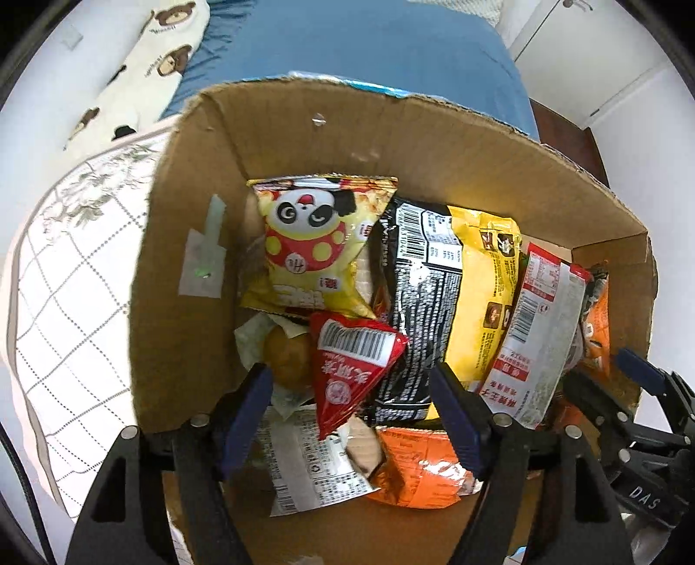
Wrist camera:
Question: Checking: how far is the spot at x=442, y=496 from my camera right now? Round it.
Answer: 0.14 m

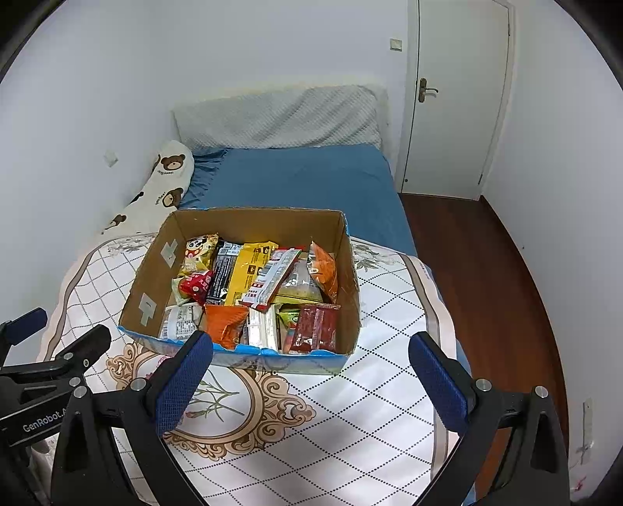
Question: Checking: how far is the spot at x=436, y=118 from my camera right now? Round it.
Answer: 1.43 m

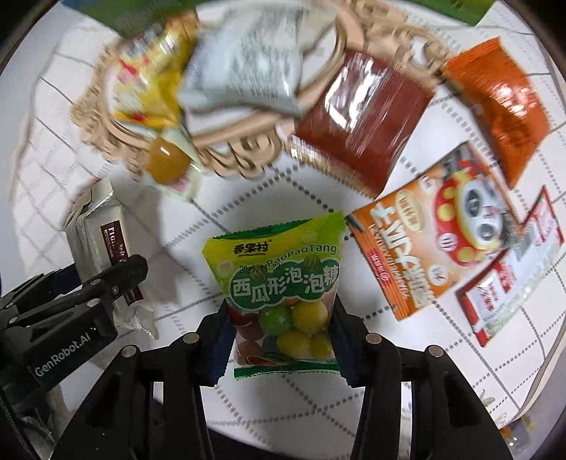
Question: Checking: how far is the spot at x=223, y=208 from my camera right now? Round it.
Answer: 0.16 m

